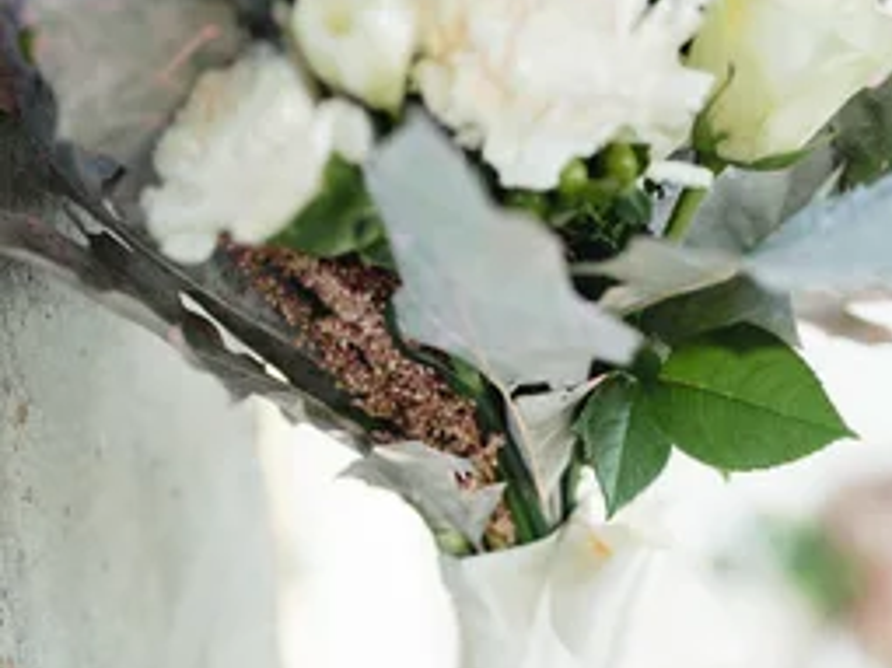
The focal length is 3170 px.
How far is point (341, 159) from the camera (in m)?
0.755
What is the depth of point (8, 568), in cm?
87.7
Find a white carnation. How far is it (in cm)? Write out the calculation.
Location: (550, 54)
Edge pixels: (432, 1), (694, 113)
Apparent span = √((694 - 432)² + (113 - 1)²) = 285 px
Actual span ≈ 6.8 cm
Depth = focal length × actual span / apparent span = 3170 × 6.8 / 285 = 75.6 cm
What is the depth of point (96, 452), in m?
0.927
